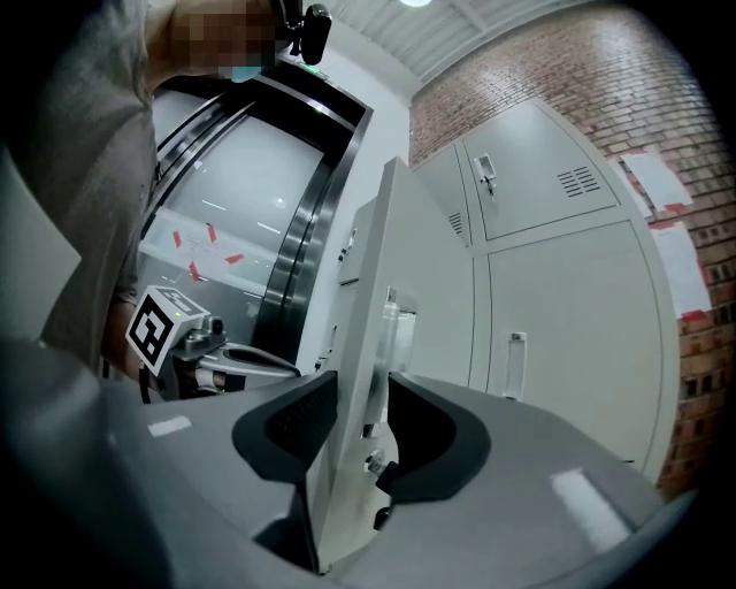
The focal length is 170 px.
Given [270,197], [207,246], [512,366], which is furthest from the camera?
[270,197]

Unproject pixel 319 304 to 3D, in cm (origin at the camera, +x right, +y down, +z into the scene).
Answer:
(-20.7, 7.1, 73.6)

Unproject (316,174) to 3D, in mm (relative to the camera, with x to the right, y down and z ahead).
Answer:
(-356, -812, 1085)

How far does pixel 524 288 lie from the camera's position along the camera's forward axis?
0.711ft

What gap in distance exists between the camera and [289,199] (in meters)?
0.957

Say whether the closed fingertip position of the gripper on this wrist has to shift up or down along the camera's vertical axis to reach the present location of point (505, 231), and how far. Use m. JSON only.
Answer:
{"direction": "up", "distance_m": 0.158}

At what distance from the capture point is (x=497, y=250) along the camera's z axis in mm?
272

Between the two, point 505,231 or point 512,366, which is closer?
point 512,366

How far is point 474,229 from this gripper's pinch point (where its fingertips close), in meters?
0.369

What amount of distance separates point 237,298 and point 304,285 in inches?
14.41

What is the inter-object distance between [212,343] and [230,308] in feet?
2.391

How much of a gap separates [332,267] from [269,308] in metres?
0.387

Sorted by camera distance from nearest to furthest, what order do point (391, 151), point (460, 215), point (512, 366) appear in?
point (512, 366) < point (460, 215) < point (391, 151)

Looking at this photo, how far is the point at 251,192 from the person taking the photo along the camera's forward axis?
2.701ft

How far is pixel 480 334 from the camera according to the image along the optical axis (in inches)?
10.16

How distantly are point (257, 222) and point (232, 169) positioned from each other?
0.408 m

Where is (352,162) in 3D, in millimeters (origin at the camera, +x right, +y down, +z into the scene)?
(-93, -823, 995)

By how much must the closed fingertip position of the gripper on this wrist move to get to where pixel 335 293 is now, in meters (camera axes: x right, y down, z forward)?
(-0.137, -0.026, 0.680)

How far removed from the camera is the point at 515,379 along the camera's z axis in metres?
0.187

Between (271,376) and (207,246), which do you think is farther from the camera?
(207,246)

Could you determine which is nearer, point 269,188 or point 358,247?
point 358,247

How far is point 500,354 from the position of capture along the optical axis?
21.8 cm

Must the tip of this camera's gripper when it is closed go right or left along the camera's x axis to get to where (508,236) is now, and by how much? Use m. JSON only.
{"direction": "right", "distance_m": 0.267}

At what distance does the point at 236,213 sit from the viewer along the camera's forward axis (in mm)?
766

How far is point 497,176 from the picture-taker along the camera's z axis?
296mm

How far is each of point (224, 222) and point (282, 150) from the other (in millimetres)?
695

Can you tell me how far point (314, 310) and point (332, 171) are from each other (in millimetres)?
926
